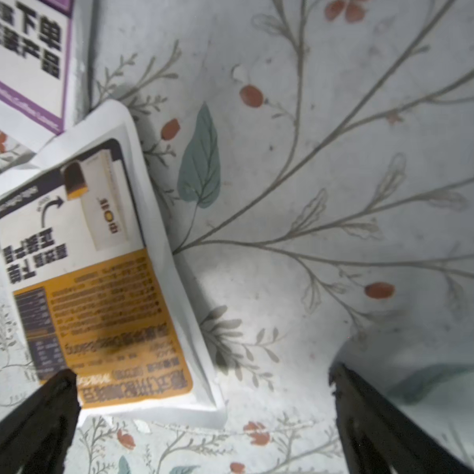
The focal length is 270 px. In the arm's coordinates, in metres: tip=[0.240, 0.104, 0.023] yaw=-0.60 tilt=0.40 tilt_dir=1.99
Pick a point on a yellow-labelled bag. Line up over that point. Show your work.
Yellow-labelled bag: pixel (94, 287)
Spot straight below the gripper: (228, 344)
Offset right in the picture ≈ -0.053 m
Offset up in the picture ≈ 0.024 m
Picture right, in the arm's axes = (cos(yaw), sin(yaw)) = (cos(-0.60), sin(-0.60)) = (0.825, -0.565)
Picture up, in the arm's axes = (-sin(yaw), cos(yaw)) = (0.565, 0.825)
Move = offset right * picture right + offset up * picture up = -0.053 * (0.825, -0.565) + 0.024 * (0.565, 0.825) = (-0.030, 0.050) m
Target = tip + move = (0.240, 0.104) + (-0.030, 0.050) = (0.210, 0.154) m
Length of the move = sqrt((-0.030)^2 + 0.050^2) = 0.058 m
Lined up to begin with (within 0.02 m)? 0.058 >= 0.02, so no
